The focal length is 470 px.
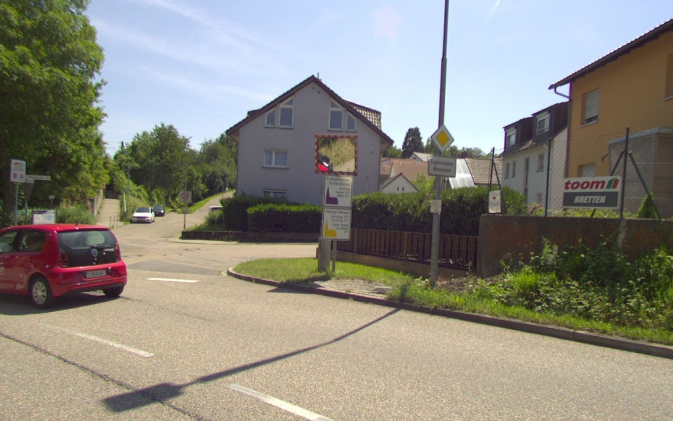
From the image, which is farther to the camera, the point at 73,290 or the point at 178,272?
the point at 178,272

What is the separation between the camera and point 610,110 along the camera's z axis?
16.8 m

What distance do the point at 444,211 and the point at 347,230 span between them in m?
2.38

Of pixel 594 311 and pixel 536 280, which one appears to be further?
pixel 536 280

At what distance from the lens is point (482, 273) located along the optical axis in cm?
957

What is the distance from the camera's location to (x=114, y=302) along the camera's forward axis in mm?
8922

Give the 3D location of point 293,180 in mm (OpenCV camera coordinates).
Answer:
(-3087, -2066, 33552)

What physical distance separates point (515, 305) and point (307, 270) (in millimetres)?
6070

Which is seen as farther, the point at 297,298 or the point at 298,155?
the point at 298,155

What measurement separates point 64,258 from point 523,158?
35183 millimetres

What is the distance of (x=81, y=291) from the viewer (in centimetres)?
770

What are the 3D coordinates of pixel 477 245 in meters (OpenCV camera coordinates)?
(3.07, 0.74, 10.34)

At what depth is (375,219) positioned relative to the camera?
46.1ft

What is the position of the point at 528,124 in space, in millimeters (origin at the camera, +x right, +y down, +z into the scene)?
(15145, -6568, 37915)

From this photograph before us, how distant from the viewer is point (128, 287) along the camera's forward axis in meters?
8.42

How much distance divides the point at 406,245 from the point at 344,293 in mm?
3841

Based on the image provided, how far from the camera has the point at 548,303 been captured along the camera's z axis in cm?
716

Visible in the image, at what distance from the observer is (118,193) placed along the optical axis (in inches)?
2639

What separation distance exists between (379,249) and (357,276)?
2.97 metres

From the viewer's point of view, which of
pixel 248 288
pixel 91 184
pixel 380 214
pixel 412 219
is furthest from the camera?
pixel 91 184

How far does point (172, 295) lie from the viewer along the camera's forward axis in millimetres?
9636

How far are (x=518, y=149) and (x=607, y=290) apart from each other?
33.3 metres

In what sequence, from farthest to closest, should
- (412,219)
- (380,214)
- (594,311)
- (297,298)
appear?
(380,214)
(412,219)
(297,298)
(594,311)
